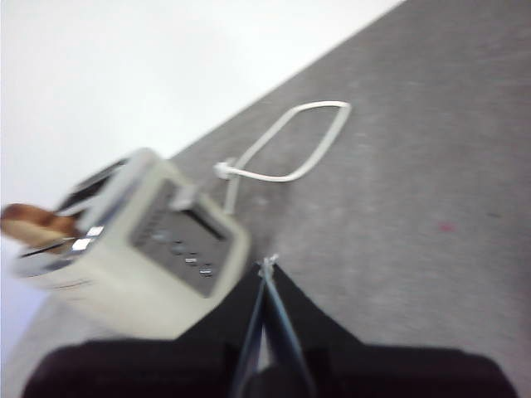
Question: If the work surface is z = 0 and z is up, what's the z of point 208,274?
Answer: It's 61 mm up.

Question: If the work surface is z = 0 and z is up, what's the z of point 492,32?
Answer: It's 0 mm up.

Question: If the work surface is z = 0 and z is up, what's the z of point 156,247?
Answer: Its height is 126 mm.

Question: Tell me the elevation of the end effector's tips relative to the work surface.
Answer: The drop is 183 mm.

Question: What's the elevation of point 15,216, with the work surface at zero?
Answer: It's 225 mm up.

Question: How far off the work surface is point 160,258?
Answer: It's 117 mm up.

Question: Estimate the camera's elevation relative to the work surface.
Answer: It's 266 mm up.

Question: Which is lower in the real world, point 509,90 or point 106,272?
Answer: Point 509,90 is lower.

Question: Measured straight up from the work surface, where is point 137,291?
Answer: Its height is 113 mm.

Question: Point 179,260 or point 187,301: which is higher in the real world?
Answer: It's point 179,260.

